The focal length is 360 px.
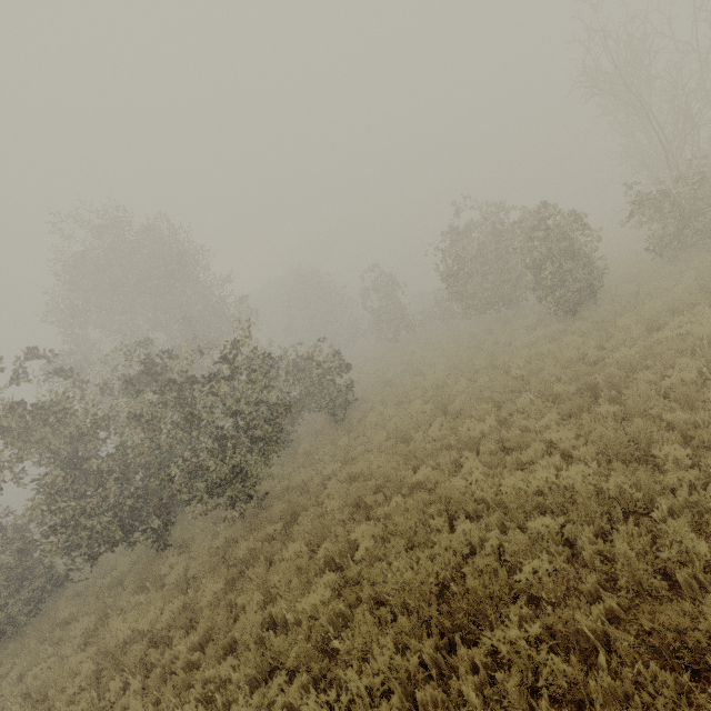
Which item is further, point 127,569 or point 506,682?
point 127,569

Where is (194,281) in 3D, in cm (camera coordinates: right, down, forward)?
(-1154, -531, 2555)

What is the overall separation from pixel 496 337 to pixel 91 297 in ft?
82.0

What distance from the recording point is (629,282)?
50.6 ft

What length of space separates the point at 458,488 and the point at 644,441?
328 centimetres

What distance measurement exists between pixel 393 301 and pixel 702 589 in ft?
99.3

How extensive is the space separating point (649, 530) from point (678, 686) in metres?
2.25

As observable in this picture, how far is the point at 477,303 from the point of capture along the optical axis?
19.8 metres

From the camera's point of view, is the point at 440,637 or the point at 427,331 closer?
the point at 440,637

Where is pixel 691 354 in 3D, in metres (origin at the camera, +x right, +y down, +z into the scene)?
(7.73, -0.01, 8.18)

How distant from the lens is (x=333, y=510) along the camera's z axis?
9.38 meters

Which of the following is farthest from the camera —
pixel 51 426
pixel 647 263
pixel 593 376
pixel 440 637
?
pixel 647 263

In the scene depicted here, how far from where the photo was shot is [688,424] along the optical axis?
19.8ft

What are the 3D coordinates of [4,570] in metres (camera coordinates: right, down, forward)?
(-10.95, 6.71, 11.10)

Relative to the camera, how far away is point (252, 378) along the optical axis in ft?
34.1

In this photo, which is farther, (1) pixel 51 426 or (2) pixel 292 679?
(1) pixel 51 426

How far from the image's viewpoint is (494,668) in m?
4.13

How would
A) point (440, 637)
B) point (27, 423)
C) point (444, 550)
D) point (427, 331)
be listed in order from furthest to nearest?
point (427, 331) → point (27, 423) → point (444, 550) → point (440, 637)

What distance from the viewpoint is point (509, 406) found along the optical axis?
982 cm

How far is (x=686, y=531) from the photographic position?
410 cm

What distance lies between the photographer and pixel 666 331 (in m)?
9.02

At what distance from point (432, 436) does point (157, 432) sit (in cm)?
847

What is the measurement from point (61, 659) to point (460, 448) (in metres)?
10.8
